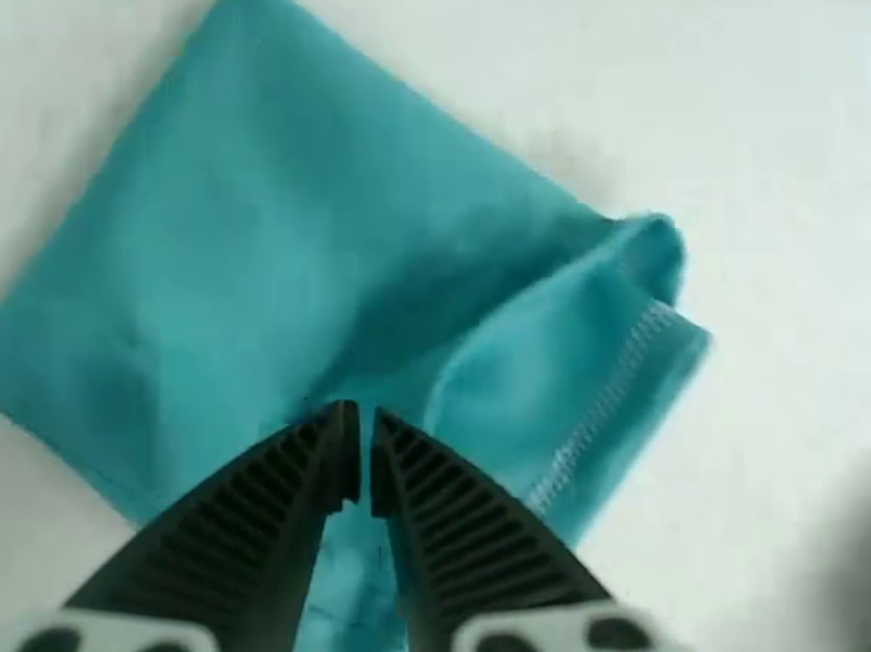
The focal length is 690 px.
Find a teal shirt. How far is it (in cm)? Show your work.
Position in the image: (245, 265)
Endpoints: (101, 165), (601, 507)
Apparent size = √((601 − 101)² + (507 − 165)²) = 606 px
Physical size ≈ 17.9 cm
Distance from the camera = focal length × physical size ÷ apparent size = 690 × 17.9 ÷ 606 = 20.4 cm
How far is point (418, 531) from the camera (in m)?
0.096
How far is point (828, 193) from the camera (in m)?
0.233
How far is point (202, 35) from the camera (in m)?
0.211
